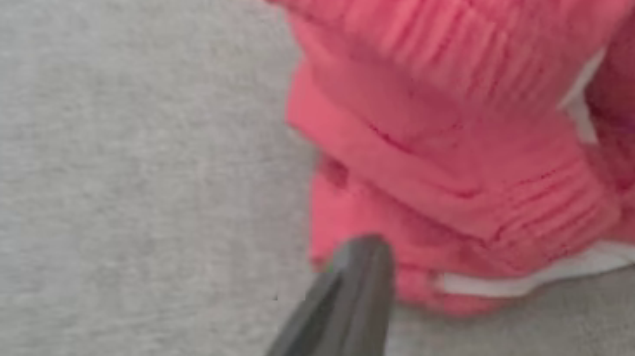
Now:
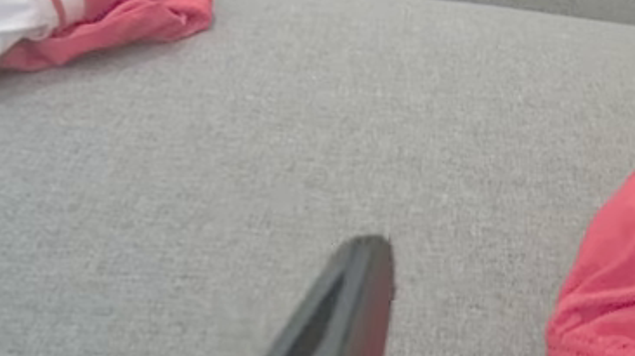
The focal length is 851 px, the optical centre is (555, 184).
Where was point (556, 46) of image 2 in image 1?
out of view
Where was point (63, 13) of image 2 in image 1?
out of view
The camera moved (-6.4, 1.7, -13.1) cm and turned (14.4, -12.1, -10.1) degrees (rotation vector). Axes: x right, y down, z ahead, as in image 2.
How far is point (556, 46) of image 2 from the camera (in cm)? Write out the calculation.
In image 1: out of view, so can't triangulate
Depth: about 44.3 cm
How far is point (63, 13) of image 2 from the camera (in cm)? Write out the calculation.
In image 1: out of view, so can't triangulate
Depth: about 33.2 cm
